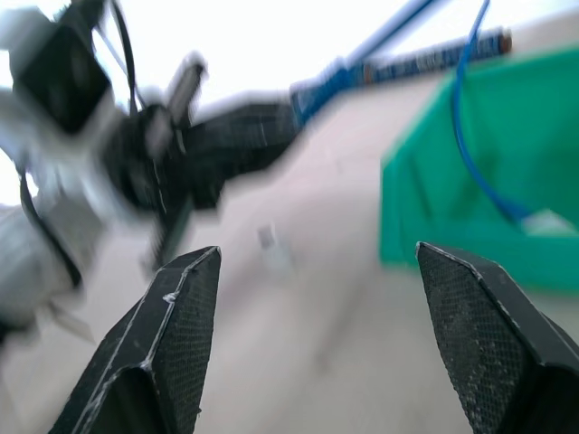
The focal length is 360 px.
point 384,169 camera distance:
20.2 cm
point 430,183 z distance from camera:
22.2 cm
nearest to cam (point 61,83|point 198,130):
Point 61,83
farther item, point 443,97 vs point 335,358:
Point 443,97
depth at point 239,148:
18.0 cm
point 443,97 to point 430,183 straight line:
6.5 cm
